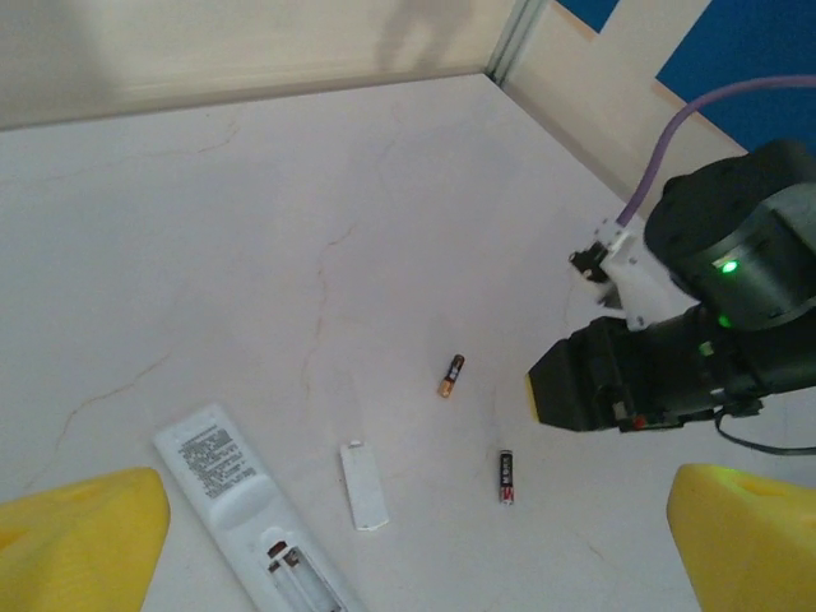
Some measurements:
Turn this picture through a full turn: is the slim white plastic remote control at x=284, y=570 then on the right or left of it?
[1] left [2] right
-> [1]
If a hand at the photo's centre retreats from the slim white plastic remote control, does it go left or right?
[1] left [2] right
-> [2]
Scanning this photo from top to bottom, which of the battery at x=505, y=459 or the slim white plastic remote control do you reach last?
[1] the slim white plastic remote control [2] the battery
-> [1]
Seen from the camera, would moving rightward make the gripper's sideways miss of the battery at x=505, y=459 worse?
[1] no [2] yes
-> [1]
